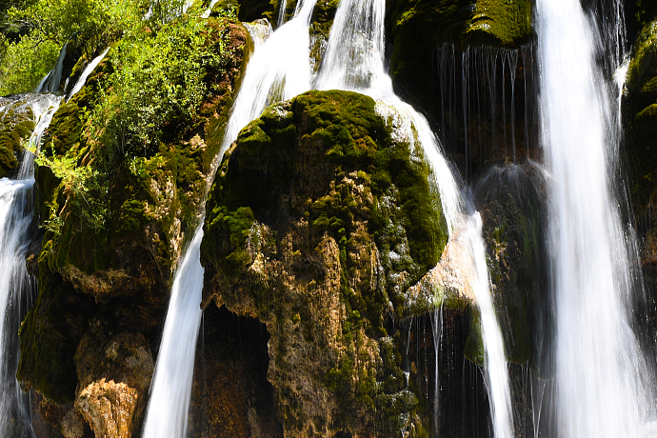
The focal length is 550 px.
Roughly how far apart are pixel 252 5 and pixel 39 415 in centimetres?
778

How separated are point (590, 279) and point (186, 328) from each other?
4.72 metres

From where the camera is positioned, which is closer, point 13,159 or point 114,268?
point 114,268

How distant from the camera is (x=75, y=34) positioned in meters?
14.4

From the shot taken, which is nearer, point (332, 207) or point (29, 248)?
point (332, 207)

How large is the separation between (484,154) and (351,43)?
8.22 ft

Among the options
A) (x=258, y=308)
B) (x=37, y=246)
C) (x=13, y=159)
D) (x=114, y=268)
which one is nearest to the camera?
(x=258, y=308)

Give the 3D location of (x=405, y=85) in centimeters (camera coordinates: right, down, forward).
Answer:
(98, -179, 761)

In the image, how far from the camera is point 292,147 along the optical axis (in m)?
6.20

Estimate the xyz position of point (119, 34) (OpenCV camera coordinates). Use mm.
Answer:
(-4152, -3649, 10477)

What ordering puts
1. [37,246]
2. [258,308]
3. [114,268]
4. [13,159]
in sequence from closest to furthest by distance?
1. [258,308]
2. [114,268]
3. [37,246]
4. [13,159]

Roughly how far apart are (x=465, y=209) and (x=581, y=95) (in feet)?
6.57

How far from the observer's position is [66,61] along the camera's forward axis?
14.1 metres

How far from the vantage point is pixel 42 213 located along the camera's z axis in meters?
8.59

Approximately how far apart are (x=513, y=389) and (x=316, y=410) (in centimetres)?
227

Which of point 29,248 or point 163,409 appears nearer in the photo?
point 163,409

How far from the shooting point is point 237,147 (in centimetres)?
630

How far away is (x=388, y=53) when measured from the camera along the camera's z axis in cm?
791

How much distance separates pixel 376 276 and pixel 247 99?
3.55m

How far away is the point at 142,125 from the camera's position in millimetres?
7119

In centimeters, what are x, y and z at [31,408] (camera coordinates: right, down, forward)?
(-440, 282, 761)

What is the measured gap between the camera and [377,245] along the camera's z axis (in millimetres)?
5826

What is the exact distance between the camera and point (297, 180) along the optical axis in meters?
6.18
